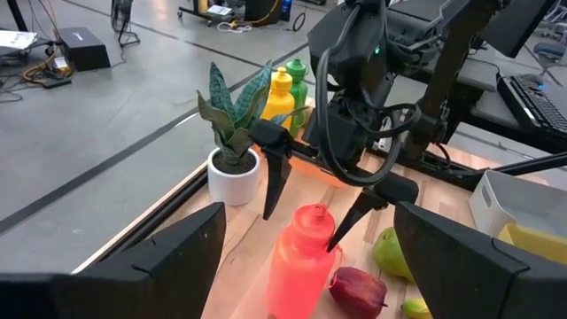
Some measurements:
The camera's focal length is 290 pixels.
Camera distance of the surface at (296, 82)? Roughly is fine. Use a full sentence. The surface at (296, 82) appears at a camera distance of 0.6 m.
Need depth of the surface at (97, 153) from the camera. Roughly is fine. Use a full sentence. In camera coordinates, the surface at (97, 153) has a depth of 1.8 m.
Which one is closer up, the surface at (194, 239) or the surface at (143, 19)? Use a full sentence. Looking at the surface at (194, 239) and the surface at (143, 19), what sits nearer the lens is the surface at (194, 239).
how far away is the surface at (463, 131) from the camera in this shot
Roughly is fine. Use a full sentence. The z-distance from the camera to the surface at (463, 131) is 2.5 m.
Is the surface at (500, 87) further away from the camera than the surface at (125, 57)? no
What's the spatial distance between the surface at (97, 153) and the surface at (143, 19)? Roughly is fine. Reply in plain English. Straight-line distance, the surface at (97, 153) to the surface at (143, 19): 2.9 m.
